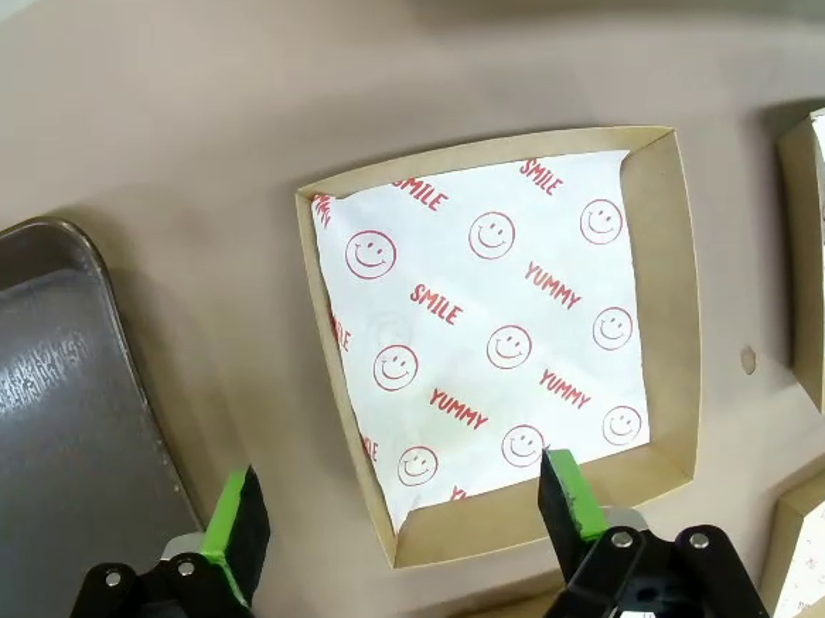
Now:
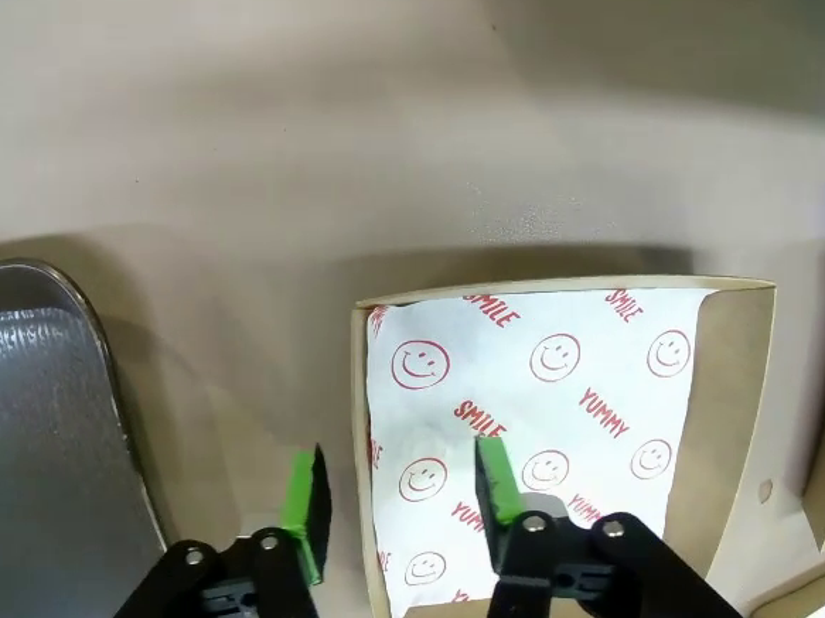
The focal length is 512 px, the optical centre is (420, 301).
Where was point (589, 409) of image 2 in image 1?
[536, 282]
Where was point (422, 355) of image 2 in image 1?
[370, 245]
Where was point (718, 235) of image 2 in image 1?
[622, 110]
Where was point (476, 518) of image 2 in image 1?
[455, 404]
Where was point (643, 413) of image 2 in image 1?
[590, 281]
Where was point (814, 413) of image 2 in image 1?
[777, 274]
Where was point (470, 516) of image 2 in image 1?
[449, 403]
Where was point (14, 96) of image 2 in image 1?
[17, 106]
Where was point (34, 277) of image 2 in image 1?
[46, 234]
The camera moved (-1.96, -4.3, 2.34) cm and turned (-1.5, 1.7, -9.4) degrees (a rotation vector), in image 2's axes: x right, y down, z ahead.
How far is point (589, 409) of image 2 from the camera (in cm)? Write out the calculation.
Match in image 1: (536, 282)
Lens distortion: too large to triangulate
Depth ≈ 16.9 cm
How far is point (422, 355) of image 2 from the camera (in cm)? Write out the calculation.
Match in image 1: (370, 245)
Lens distortion: small
With the camera's turn undone = (370, 245) rotated by (1.5, -1.7, 9.4) degrees = (365, 223)
Shift in y = 223 − 355 = -132 px
Pixels from centre = 223 − 301 = -78 px
Depth = (focal length × move down − pixels from centre × move ahead) ÷ shift = (512 × (-4.3) − (-78) × 2.34) ÷ (-132) = (-2201.6 − (-182.52)) ÷ (-132) = -2019.08 ÷ (-132) = 15.3 cm
